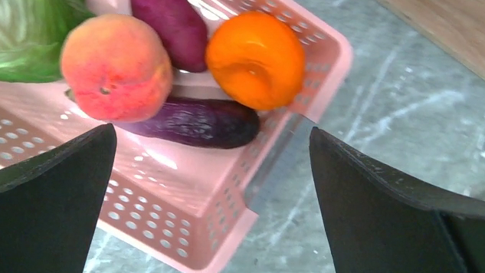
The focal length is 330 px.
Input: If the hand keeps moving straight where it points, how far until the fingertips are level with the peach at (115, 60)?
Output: Roughly 0.063m ahead of the tips.
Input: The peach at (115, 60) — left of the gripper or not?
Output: yes
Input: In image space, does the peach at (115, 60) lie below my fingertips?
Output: No.
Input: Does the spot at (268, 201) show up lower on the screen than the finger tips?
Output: Yes.
